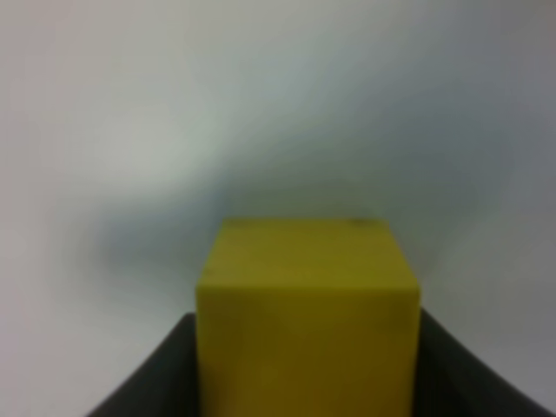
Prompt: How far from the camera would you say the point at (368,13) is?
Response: I'd estimate 11.8 cm.

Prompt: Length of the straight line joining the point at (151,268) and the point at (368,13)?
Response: Close to 7.8 cm.

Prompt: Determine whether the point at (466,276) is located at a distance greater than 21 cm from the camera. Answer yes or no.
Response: No

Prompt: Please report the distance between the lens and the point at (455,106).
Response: It's 12.3 cm away.

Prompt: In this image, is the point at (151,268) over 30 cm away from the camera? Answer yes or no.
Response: No

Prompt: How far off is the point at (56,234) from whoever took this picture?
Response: About 12.8 cm from the camera.

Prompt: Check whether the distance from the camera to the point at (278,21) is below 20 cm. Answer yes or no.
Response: Yes

